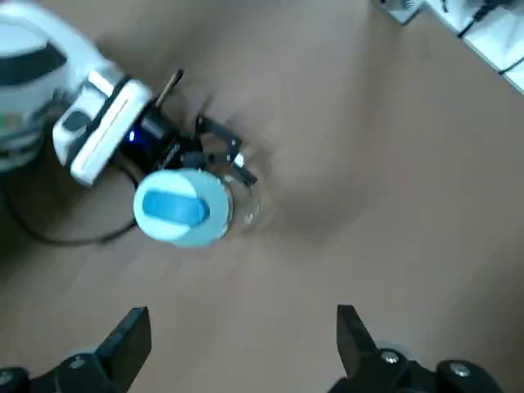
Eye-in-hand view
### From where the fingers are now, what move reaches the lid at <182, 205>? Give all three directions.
51mm to the left, 40mm up, 81mm forward.

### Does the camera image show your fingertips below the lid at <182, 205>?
Yes.

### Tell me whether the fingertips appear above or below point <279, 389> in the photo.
Above.

